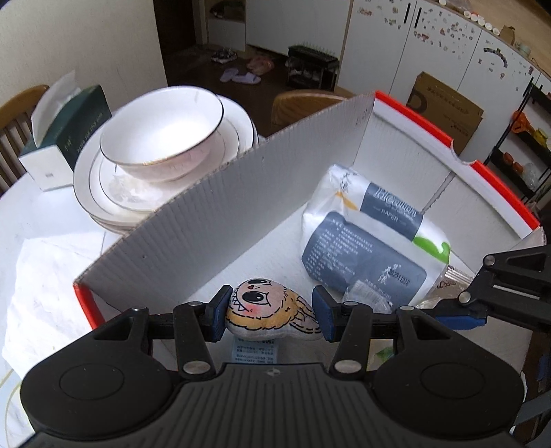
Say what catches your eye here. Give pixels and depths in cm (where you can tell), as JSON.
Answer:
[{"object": "white corrugated box", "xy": [214, 220], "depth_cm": 16.3}, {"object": "white bowl", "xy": [161, 138], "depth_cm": 22.5}, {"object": "white round table", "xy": [21, 220]}, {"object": "dark green tissue box", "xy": [72, 131], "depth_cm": 23.9}]

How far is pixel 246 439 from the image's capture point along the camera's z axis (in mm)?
37

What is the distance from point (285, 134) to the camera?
16.2 cm

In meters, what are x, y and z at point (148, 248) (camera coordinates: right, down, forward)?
(-0.069, 0.011, 0.132)

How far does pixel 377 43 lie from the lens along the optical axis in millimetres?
1241

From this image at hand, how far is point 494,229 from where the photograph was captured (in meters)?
0.181

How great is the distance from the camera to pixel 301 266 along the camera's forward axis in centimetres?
22.6

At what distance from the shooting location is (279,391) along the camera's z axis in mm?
51

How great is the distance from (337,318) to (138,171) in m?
0.177

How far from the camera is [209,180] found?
13.8 cm

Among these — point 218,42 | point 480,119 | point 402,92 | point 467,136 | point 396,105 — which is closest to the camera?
point 396,105

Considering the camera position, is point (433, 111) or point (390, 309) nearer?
point (390, 309)

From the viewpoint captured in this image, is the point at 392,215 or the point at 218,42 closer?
the point at 392,215

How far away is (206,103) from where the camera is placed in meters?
0.219

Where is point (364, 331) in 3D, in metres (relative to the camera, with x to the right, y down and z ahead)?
(0.031, 0.034, 0.078)

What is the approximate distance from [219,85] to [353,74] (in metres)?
1.037

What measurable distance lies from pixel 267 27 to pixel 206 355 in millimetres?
2372

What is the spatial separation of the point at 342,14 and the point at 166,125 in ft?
5.793
